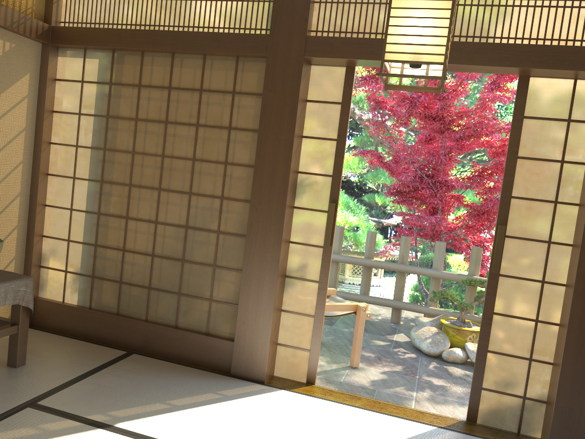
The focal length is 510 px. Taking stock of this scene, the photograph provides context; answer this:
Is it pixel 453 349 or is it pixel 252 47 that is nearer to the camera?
pixel 252 47

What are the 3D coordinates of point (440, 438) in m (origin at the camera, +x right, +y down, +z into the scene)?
(0.88, 1.30, 3.01)

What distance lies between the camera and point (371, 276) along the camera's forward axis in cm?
609

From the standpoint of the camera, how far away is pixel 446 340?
194 inches

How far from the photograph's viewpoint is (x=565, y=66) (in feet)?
9.51

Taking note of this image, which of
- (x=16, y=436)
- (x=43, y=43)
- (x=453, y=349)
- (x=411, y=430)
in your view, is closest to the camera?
(x=16, y=436)

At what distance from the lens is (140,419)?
2.80 m

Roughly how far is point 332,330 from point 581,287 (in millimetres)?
2833

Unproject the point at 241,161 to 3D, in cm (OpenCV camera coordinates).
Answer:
(-36, -41, 358)

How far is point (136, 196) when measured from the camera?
384cm

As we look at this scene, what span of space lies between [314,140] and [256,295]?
1153mm

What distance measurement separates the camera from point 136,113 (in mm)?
3801

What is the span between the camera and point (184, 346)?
12.2 ft

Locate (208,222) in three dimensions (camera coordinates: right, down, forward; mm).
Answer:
(-607, 23, 3675)

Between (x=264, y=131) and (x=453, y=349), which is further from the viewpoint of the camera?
(x=453, y=349)

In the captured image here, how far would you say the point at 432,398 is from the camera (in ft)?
12.7

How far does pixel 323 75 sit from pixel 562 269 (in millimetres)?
1984

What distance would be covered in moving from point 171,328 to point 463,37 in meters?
2.81

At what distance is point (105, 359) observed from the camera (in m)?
3.57

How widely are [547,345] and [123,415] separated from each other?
2.58 meters

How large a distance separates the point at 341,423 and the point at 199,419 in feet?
2.78

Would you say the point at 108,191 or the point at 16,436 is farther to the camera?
the point at 108,191

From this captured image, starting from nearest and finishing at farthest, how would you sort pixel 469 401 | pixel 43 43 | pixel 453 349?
pixel 469 401 → pixel 43 43 → pixel 453 349
